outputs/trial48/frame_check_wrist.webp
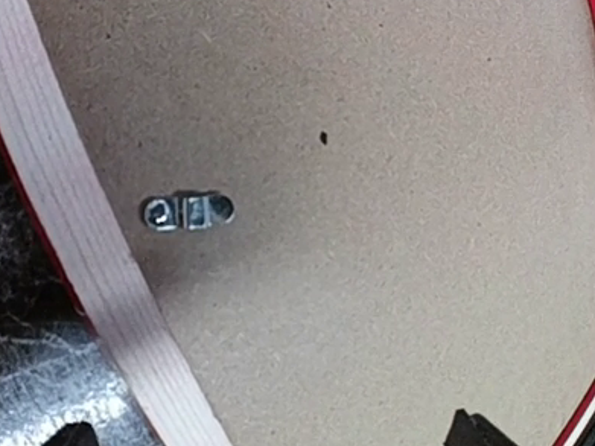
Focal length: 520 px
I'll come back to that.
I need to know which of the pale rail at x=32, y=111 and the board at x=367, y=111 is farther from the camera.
the board
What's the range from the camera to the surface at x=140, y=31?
119 millimetres
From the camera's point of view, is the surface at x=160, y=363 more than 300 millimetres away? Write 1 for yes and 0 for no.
0
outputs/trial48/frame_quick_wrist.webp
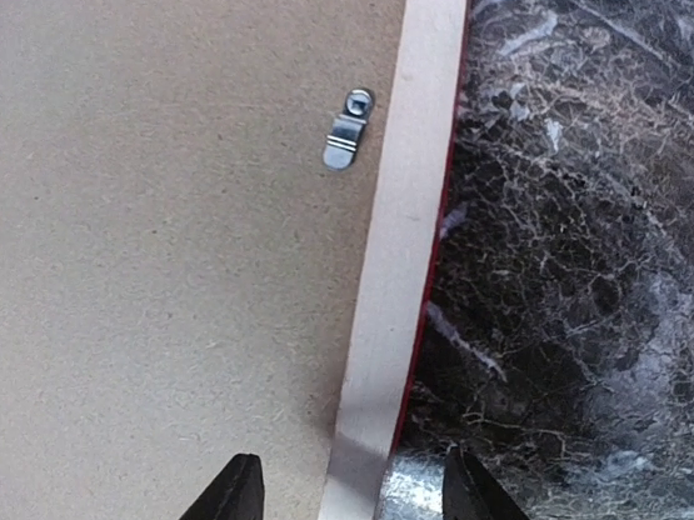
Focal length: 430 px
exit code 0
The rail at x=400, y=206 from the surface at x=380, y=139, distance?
21 millimetres
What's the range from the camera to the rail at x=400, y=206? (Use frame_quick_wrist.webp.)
109 millimetres
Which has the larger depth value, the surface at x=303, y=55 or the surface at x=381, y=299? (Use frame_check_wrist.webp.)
the surface at x=381, y=299
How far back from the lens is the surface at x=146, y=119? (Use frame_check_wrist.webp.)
123 millimetres
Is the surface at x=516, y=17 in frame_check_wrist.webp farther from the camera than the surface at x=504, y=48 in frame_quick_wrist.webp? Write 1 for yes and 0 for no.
1
